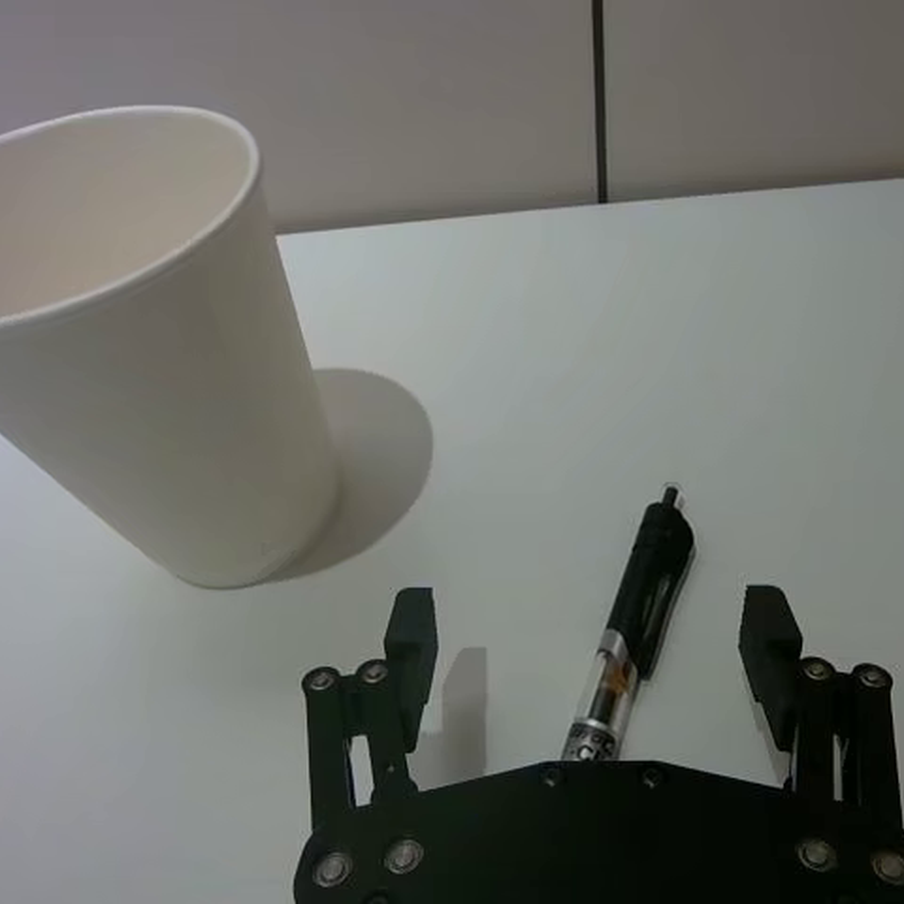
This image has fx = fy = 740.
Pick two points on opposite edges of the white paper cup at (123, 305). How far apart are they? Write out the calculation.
Physical size ≈ 14.0 cm
Opposite edges: (16, 133), (292, 577)
Size in the image = √((292 − 16)² + (577 − 133)²) = 523 px
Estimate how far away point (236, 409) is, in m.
0.178
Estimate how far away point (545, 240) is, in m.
0.333
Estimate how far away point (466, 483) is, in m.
0.245
